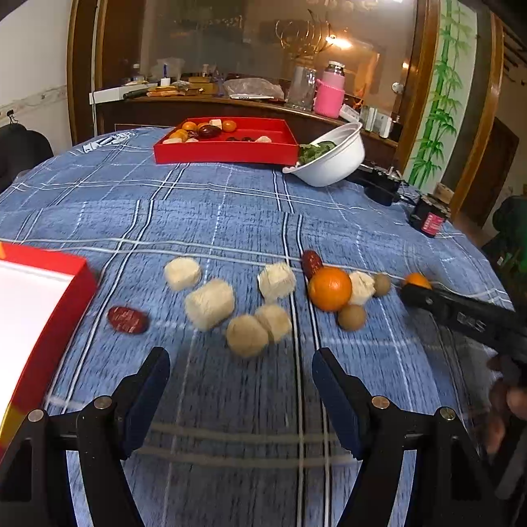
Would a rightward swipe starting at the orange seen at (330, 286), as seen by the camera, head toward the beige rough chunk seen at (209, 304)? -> No.
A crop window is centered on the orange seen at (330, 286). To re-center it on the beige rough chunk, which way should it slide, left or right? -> Left.
